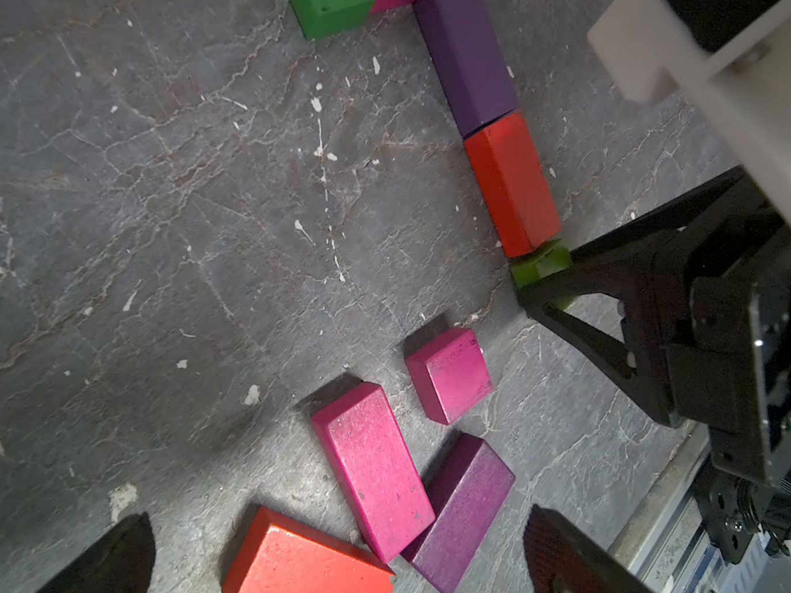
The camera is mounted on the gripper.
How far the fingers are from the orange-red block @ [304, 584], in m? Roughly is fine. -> 0.06 meters.
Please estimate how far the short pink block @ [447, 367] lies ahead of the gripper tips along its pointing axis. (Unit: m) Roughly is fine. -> 0.08 meters.
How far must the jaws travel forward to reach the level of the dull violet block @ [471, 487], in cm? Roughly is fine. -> 6 centimeters.
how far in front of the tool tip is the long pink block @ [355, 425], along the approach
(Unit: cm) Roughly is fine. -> 5 centimeters.
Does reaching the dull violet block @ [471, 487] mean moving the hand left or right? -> Right.
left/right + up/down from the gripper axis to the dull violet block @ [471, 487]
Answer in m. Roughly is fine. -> Right by 0.06 meters, then down by 0.05 meters.
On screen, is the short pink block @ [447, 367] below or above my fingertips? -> Above.
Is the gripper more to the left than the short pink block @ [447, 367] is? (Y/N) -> Y.
